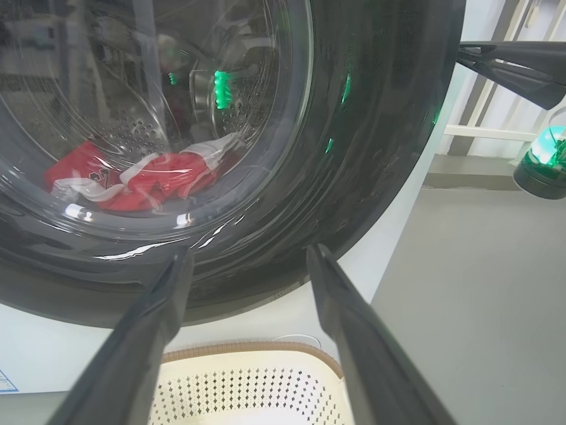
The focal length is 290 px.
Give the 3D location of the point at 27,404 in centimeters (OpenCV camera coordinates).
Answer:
(-38.7, 29.5, 38.8)

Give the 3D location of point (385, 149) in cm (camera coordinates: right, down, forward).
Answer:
(8.2, -5.1, 24.5)

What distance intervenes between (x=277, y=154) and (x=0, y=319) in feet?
1.209

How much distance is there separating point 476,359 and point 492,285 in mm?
254

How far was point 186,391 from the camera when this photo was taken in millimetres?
373

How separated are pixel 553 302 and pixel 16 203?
1039 mm

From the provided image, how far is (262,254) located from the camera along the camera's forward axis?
0.954ft

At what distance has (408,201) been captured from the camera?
1.085 feet

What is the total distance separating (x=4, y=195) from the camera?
0.802ft

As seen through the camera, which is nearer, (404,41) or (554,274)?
(404,41)

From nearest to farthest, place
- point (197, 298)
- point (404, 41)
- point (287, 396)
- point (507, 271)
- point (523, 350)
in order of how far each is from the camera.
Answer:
point (404, 41)
point (197, 298)
point (287, 396)
point (523, 350)
point (507, 271)

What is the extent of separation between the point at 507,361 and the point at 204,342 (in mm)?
569

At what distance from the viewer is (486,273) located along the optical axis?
31.50 inches

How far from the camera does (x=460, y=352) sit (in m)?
0.586

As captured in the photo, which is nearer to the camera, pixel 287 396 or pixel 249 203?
pixel 249 203

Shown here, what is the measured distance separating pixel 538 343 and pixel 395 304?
279mm

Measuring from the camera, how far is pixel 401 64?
0.691 feet

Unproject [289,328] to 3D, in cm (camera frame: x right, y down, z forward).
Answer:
(0.7, 15.7, 40.1)

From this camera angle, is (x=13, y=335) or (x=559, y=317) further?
(x=559, y=317)

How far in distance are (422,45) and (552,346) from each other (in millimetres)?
719

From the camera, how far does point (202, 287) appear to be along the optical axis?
0.939ft

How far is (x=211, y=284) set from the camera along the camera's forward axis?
11.31 inches

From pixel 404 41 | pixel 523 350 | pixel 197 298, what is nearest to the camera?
pixel 404 41
